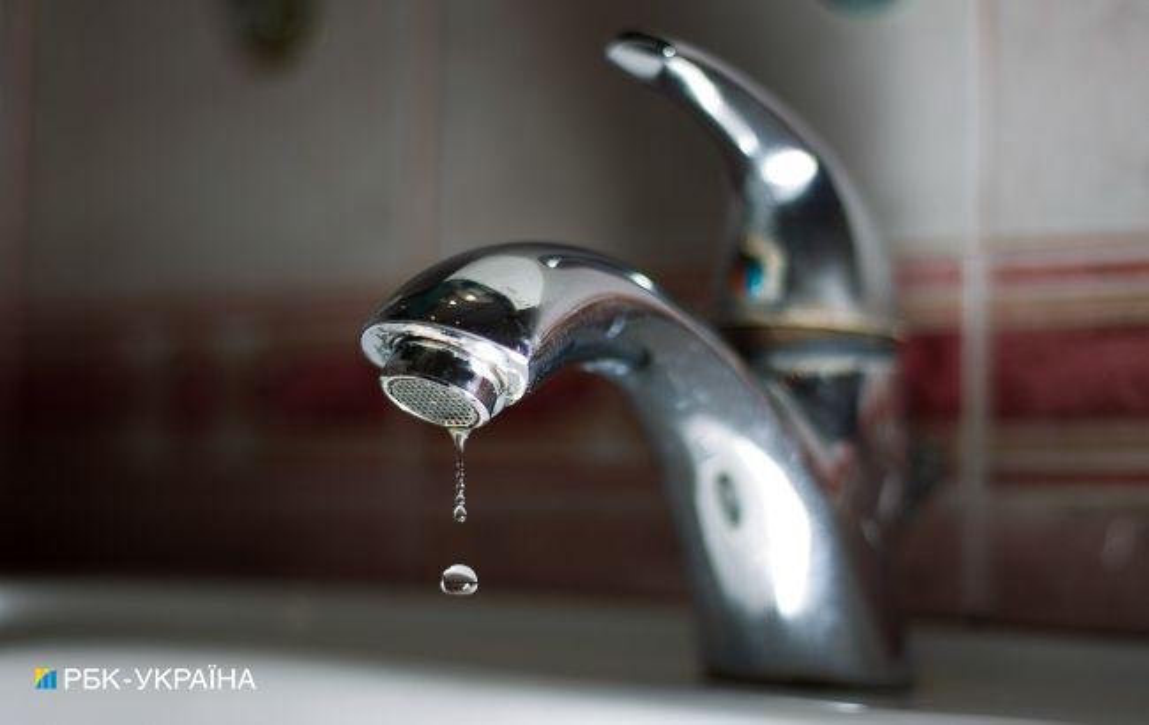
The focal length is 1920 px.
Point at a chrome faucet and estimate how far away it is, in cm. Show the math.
Position in the image: (706, 395)
Endpoints: (610, 45), (902, 681)
Apparent span = √((902 - 610)² + (681 - 45)²) = 700 px
Real span ≈ 16.2 cm
Distance from the camera = focal length × real span / apparent span = 1920 × 16.2 / 700 = 44.4 cm
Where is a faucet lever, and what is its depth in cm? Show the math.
Position in the image: (773, 198)
Endpoints: (639, 32), (861, 333)
Apparent span = √((861 - 639)² + (333 - 32)²) = 374 px
Real span ≈ 8.8 cm
Distance from the camera = focal length × real span / apparent span = 1920 × 8.8 / 374 = 45.2 cm
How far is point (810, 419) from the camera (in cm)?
45.6
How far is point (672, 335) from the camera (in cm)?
42.3
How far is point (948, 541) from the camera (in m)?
0.518
